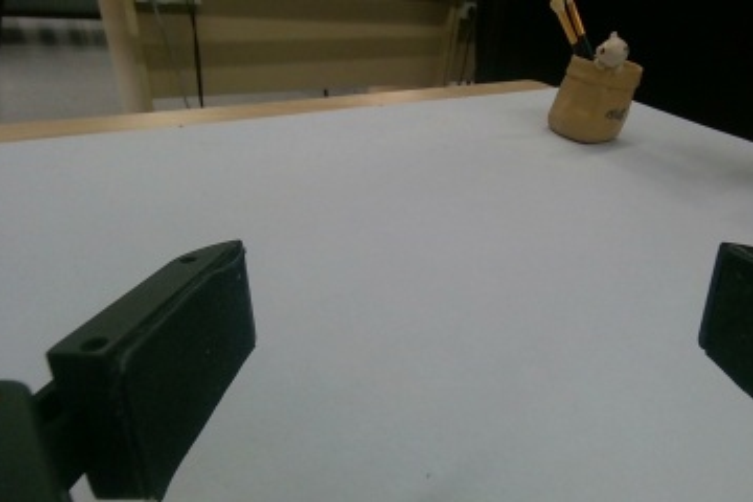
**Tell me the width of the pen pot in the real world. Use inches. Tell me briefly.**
Probably around 2.9 in.

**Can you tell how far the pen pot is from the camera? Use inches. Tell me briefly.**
Roughly 17.6 in from the viewpoint.

